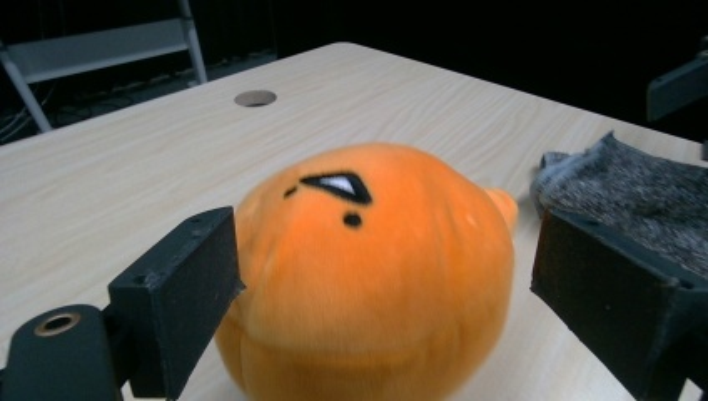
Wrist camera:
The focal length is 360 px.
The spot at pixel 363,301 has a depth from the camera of 9.7cm.
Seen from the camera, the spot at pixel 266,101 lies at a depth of 42.7cm.
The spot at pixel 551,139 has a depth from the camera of 37.2cm.
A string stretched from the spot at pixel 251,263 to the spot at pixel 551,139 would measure 36.3cm.
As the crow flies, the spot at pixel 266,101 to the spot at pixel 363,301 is 37.5cm.
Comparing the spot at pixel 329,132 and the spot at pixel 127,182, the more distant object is the spot at pixel 329,132.
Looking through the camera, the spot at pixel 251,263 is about 10.7cm away.
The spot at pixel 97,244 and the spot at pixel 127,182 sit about 7.2cm from each other.
